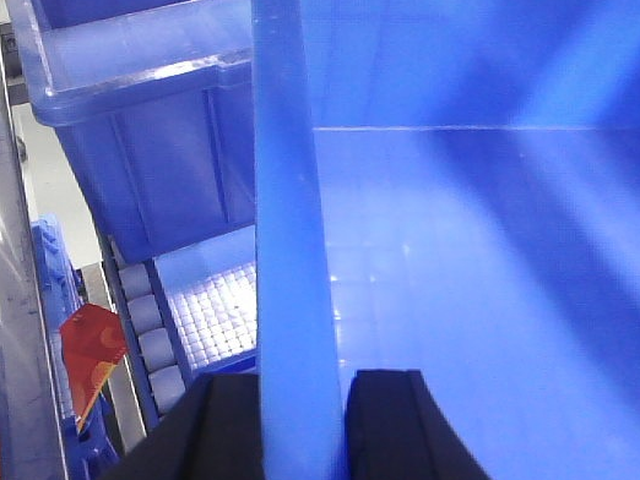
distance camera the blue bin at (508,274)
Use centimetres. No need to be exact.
The range from the camera to the blue bin at (508,274) is 32 centimeters.

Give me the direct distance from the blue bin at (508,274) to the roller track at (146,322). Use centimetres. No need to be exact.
Between the blue bin at (508,274) and the roller track at (146,322), the distance is 32 centimeters.

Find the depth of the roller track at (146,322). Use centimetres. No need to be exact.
Relative to the camera, the roller track at (146,322) sits at a depth of 51 centimeters.

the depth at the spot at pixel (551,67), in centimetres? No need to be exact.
The depth of the spot at pixel (551,67) is 36 centimeters.

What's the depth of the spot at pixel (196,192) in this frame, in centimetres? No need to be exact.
The z-distance from the camera to the spot at pixel (196,192) is 49 centimeters.

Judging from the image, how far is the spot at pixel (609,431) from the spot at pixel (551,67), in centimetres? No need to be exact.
The spot at pixel (609,431) and the spot at pixel (551,67) are 20 centimeters apart.

